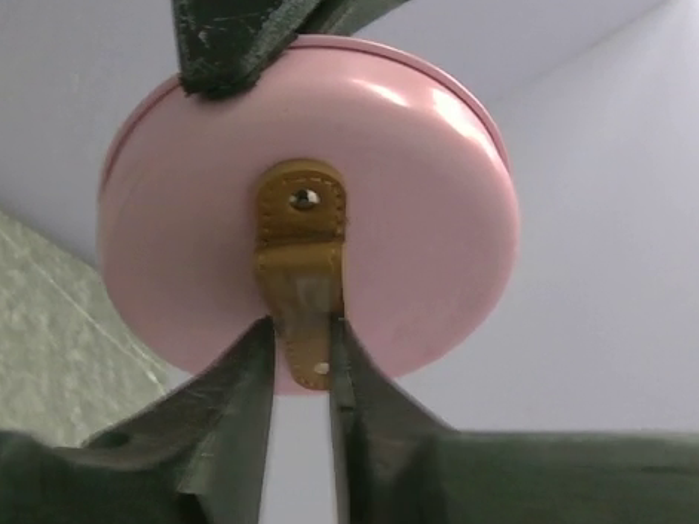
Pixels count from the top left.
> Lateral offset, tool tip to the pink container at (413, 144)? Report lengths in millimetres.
Something like 25 millimetres to the right.
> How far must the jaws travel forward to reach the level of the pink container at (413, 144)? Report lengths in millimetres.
That'd be 15 millimetres.
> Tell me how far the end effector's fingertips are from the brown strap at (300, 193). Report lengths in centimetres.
That's about 4.2 centimetres.
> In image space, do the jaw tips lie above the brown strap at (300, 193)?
No.
